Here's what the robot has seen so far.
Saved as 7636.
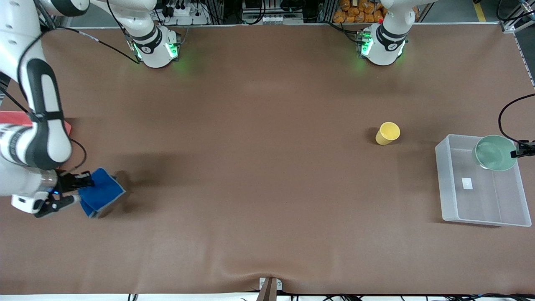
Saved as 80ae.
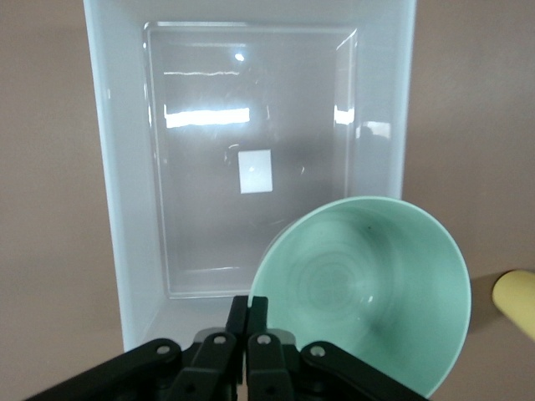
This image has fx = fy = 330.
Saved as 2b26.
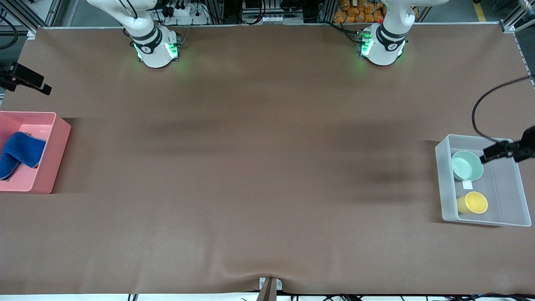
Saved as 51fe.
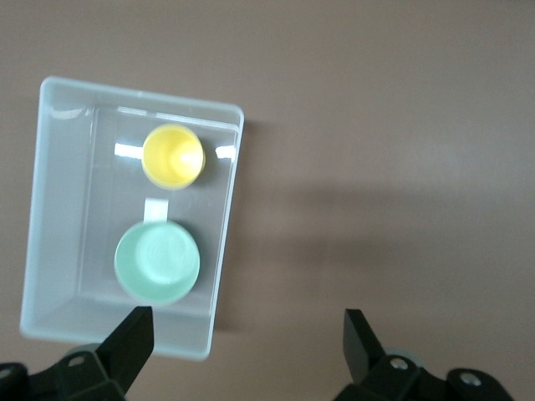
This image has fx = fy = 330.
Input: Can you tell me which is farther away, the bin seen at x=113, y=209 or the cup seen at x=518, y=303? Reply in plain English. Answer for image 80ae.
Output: My answer is the cup.
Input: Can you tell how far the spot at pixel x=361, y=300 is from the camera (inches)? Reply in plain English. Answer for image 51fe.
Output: Its depth is about 20.3 in.
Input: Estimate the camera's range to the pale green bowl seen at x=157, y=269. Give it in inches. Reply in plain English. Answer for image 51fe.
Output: Roughly 19.8 in from the viewpoint.
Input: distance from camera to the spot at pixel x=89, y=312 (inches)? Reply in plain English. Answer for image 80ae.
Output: Roughly 15.0 in.
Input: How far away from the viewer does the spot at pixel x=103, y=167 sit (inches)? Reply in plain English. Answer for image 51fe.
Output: It's roughly 19.3 in from the lens.
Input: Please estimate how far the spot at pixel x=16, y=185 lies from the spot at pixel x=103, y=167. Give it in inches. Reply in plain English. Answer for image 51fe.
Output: Around 5.3 in.
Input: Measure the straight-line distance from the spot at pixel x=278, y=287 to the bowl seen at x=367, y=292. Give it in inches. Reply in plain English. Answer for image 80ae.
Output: Around 2.4 in.
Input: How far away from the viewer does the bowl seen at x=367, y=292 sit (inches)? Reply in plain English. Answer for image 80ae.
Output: It's about 8.2 in away.
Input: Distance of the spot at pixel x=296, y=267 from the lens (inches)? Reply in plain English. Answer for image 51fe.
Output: 20.1 in.
